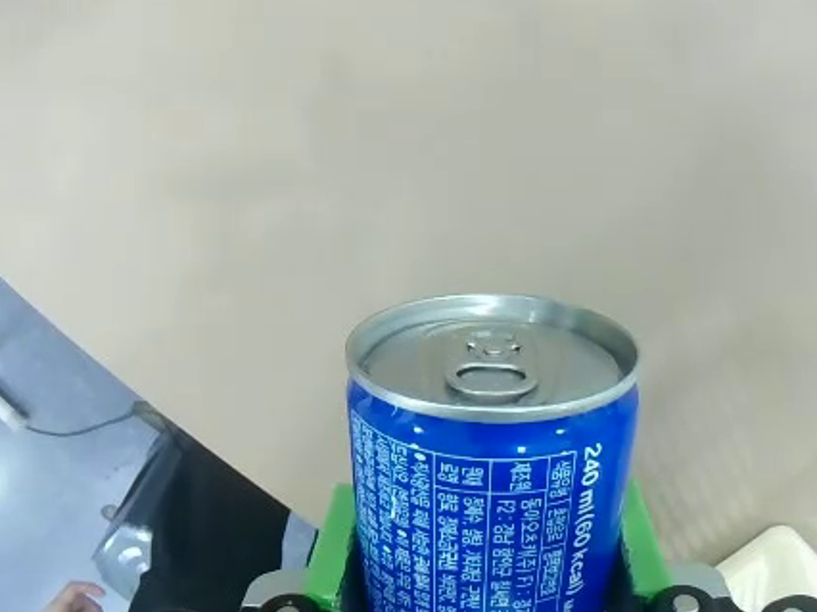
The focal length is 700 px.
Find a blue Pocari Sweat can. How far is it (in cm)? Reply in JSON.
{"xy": [490, 401], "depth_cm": 10.7}
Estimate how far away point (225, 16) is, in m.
0.341
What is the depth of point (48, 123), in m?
0.381
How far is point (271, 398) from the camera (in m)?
0.445
